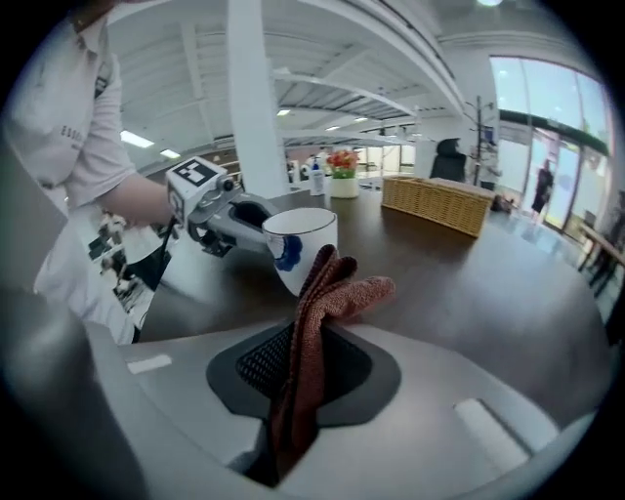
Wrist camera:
Q: Is the separation between pixel (346, 336) and the camera under 1.7 inches?
(a) No
(b) Yes
A: (a)
Q: Say the depth of pixel (363, 213).
(a) 16.1 inches
(b) 25.3 inches
A: (a)
Q: What's the camera depth reading for pixel (389, 193)?
(a) 9.4 inches
(b) 28.3 inches
(c) 16.3 inches
(d) 5.4 inches
A: (c)
Q: Pixel (365, 314) — depth?
(a) 1.7 inches
(b) 3.1 inches
(c) 10.5 inches
(d) 5.7 inches
A: (d)
Q: Tell me how far into the scene pixel (337, 108) sits, measured from the camera.
(a) 11.3 inches
(b) 24.5 inches
(c) 53.2 inches
A: (c)
Q: Is pixel (265, 117) nearer to the point the photo was taken from than pixel (404, 265)?
(a) Yes
(b) No
A: (b)
